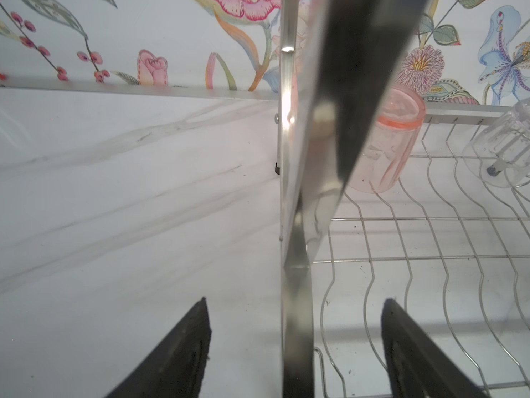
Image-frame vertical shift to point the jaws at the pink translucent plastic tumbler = Up.
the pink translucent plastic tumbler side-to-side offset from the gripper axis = Right 0.084m.
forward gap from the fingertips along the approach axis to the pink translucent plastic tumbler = 0.135m.
